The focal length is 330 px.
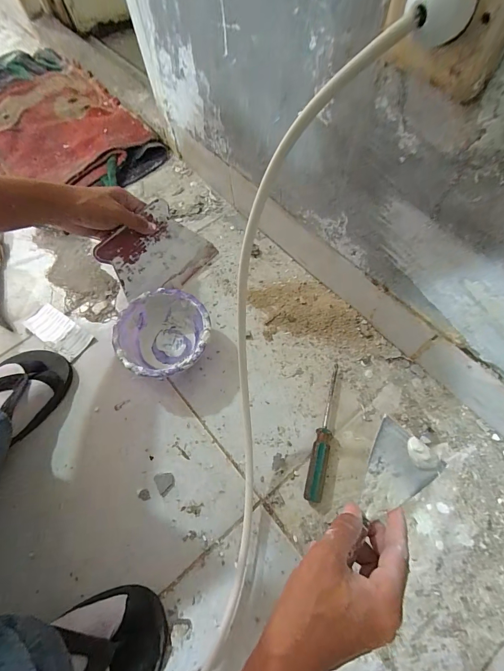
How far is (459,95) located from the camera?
21.5 cm

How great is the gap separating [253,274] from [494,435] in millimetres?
408

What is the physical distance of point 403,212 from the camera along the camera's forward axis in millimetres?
319

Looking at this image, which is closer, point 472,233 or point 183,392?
point 472,233

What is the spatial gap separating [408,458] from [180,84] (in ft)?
1.93

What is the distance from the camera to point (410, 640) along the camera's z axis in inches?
13.46

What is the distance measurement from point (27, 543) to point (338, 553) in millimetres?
373

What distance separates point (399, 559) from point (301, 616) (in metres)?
0.09

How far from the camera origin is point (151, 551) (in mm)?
387

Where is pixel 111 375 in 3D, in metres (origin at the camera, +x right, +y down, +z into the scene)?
(-0.205, 0.059, 0.482)

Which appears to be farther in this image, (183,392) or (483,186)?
(183,392)

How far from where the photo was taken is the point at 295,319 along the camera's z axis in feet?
1.67

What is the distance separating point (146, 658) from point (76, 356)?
0.37 meters

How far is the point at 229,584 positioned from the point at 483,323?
38.8cm

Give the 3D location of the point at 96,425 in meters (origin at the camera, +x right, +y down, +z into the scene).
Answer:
(-0.212, 0.123, 0.452)

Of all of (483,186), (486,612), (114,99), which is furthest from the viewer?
(114,99)

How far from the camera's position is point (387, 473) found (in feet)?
1.03

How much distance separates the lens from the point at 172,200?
0.64 meters

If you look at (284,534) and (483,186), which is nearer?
(483,186)

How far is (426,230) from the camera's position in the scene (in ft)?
1.00

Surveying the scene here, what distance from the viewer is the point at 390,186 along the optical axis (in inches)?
12.22

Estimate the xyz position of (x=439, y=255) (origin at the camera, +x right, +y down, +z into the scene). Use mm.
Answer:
(179, -76, 315)

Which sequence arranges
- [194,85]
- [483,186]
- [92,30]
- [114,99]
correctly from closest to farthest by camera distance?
[483,186] < [194,85] < [114,99] < [92,30]
